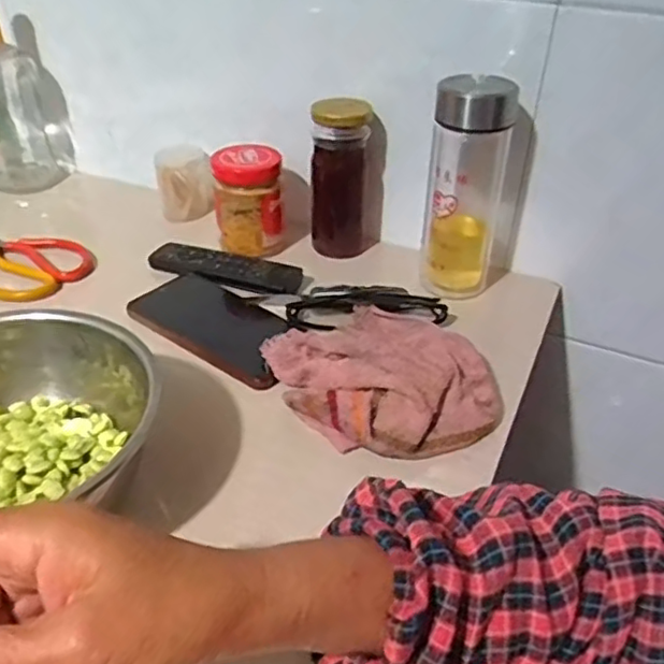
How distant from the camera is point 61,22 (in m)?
0.745

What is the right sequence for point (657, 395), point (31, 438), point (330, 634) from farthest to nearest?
point (657, 395), point (31, 438), point (330, 634)

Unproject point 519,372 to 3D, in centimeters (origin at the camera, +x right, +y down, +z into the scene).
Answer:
(15.3, 3.3, 54.7)

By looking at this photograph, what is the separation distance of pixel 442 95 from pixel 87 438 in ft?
1.224

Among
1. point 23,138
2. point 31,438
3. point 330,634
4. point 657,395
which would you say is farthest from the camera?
point 23,138

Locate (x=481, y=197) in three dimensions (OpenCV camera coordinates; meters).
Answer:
(0.138, -0.124, 0.616)

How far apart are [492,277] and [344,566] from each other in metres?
0.460

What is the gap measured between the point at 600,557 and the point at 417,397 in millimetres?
156

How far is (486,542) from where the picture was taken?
31.6 centimetres

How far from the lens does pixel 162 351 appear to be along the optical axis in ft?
1.784

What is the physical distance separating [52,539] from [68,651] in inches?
1.49

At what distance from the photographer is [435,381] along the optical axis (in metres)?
0.467

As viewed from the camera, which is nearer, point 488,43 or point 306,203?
point 488,43

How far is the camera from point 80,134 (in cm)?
81.3

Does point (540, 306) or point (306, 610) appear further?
point (540, 306)

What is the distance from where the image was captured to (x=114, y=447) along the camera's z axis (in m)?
0.436

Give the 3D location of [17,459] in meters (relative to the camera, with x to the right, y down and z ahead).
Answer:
(-0.192, 0.078, 0.409)

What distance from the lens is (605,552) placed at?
33.9 cm

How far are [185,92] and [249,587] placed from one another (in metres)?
0.621

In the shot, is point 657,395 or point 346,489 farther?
point 657,395

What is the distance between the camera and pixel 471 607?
0.984ft

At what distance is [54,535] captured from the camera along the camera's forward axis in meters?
0.238

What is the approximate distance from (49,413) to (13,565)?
0.230m
